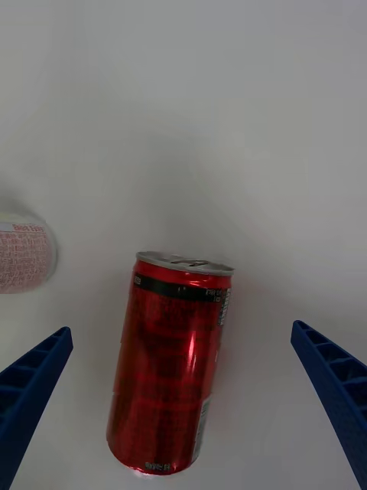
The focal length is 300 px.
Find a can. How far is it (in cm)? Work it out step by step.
Pixel: (174, 368)
Edge pixels: (119, 356), (214, 374)
Size in pixels = √((214 - 119)² + (374 - 356)²) = 97 px
True size ≈ 4.9 cm
Distance = focal length · true size / size in pixels = 300 · 4.9 / 97 = 15.2 cm
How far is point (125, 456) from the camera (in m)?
0.142
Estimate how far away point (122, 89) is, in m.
0.194
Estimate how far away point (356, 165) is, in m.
0.167
